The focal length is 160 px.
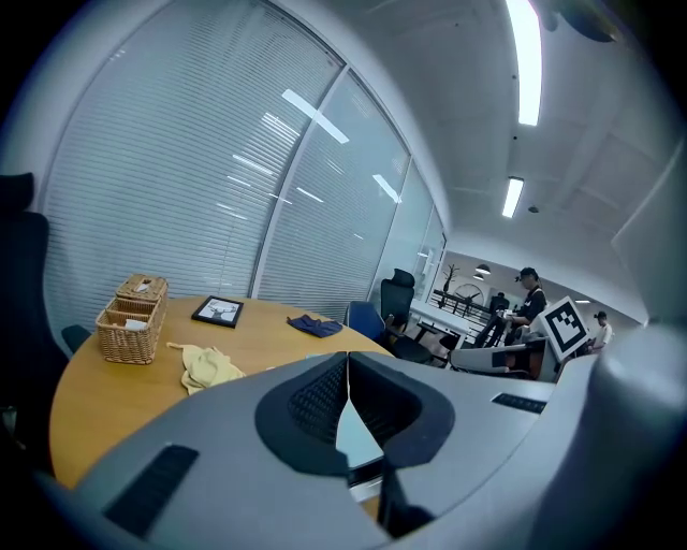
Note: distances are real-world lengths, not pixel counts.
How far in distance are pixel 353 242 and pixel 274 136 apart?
795 millimetres

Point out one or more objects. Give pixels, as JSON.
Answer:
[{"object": "pan", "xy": [354, 430]}]

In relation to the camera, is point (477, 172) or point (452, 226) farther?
point (452, 226)

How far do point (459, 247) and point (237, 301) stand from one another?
417.0cm

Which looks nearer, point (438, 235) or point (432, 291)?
point (438, 235)

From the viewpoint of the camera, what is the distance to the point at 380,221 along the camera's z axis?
1307 millimetres

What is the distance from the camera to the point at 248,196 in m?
0.589

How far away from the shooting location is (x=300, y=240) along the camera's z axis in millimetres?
840

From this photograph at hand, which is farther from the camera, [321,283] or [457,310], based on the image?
[457,310]

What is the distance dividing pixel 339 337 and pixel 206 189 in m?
0.803

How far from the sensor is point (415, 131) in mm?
1306

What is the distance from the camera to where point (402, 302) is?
60.99 inches

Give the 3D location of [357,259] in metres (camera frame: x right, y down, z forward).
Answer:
(0.106, -0.113, 1.241)

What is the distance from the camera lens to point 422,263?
2.432 metres

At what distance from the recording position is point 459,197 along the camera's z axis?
245.6 cm

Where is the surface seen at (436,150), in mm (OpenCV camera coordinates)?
(1285, -1719, 1758)

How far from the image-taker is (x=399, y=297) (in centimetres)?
154.4

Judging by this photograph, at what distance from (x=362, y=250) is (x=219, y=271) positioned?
3.123 ft
